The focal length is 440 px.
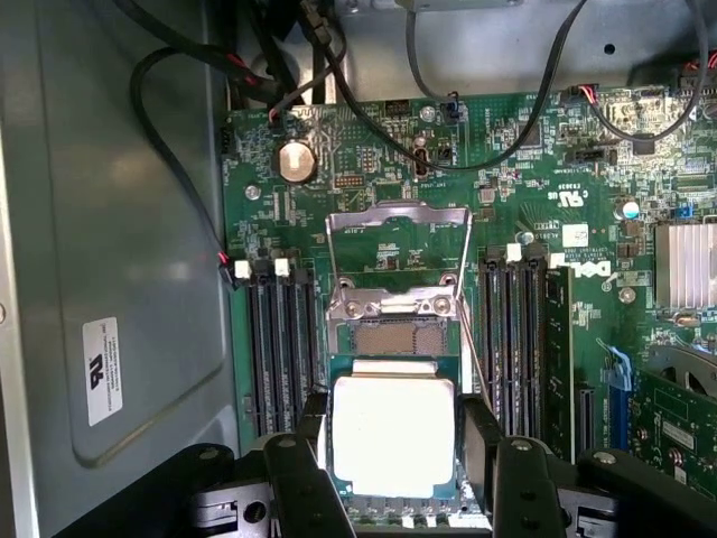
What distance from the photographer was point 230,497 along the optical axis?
0.298 ft

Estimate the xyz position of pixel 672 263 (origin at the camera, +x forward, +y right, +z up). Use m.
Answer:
(0.218, 0.157, 0.005)

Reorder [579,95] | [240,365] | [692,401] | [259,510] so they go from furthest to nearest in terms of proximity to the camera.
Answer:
[240,365] > [579,95] > [692,401] > [259,510]

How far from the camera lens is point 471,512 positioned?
0.241 meters

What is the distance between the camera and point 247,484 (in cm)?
9.3

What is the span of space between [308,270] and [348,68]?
0.375 feet

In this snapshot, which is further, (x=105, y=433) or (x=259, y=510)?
(x=105, y=433)

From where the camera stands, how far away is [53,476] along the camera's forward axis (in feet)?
0.365

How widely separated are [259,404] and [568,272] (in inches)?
6.73

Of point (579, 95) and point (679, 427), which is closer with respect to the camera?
point (679, 427)

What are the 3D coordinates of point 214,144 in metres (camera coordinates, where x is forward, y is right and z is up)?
(0.228, -0.075, 0.067)

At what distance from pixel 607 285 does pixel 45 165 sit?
0.806 ft

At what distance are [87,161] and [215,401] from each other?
13.3 centimetres

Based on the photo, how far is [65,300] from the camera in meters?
0.119

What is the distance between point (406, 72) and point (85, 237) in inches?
7.32

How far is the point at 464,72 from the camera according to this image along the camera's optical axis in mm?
241

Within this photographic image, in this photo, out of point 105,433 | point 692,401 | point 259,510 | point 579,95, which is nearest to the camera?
point 259,510

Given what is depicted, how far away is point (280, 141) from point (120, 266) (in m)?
0.118

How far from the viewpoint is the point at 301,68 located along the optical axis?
0.251 meters

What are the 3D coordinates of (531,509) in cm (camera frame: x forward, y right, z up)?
(7.5, 3.0, -4.0)

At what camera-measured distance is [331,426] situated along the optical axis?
0.457ft

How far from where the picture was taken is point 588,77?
0.239m

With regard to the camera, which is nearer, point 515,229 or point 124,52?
point 124,52
